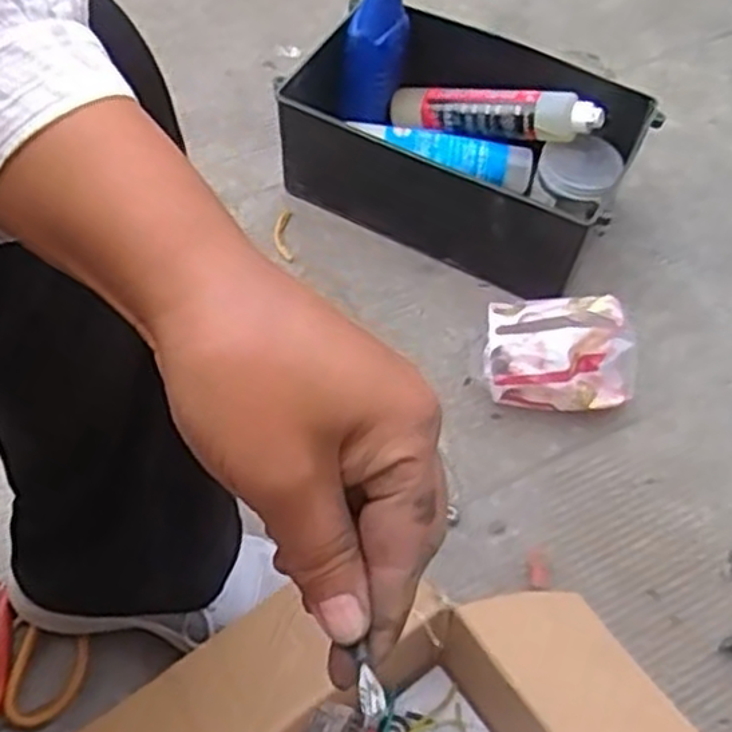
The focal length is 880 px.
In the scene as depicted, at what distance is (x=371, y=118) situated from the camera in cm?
92.5

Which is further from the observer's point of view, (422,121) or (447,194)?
(422,121)

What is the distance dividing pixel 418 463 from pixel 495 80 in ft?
2.443

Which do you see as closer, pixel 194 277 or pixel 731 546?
pixel 194 277

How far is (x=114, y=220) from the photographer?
0.829ft

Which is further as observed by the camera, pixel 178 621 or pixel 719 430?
pixel 719 430

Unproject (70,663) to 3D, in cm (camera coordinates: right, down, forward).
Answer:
(-22.1, 21.9, 67.0)

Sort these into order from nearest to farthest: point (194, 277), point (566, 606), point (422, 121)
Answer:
point (194, 277)
point (566, 606)
point (422, 121)

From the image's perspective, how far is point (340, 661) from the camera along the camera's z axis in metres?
0.269

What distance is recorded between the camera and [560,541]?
0.747 m

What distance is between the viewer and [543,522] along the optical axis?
754 millimetres

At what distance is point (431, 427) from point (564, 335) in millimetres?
526

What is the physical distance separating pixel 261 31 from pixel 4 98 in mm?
894

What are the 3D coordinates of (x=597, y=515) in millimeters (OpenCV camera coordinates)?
(198, 126, 762)

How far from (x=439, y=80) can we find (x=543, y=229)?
25.6 cm

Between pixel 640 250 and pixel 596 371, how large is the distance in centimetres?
21.3

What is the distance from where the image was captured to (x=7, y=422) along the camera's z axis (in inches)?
20.41

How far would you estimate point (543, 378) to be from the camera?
2.492 ft

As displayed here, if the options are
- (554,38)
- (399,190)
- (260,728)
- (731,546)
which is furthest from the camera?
(554,38)

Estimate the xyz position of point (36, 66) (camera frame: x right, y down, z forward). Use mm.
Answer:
(-101, -92, 261)

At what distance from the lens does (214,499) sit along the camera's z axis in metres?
0.524

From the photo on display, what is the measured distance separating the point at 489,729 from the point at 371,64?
2.058 ft

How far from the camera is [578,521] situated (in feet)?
2.488
